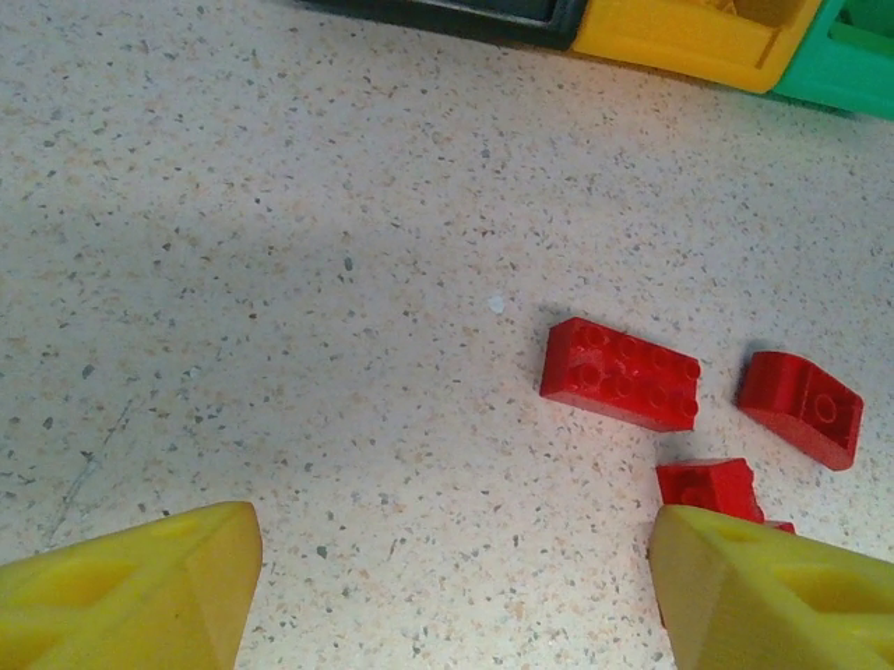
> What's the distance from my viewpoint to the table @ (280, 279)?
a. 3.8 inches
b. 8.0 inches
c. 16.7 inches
b
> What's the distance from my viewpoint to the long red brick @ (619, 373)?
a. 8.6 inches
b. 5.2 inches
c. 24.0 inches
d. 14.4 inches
a
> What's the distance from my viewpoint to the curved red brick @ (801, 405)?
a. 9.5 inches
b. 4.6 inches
a
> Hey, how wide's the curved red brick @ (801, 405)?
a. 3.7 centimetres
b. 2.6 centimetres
a
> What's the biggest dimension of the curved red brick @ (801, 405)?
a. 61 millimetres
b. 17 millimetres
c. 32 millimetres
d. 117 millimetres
a
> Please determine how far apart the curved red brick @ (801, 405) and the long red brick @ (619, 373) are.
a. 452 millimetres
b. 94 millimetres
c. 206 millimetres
b
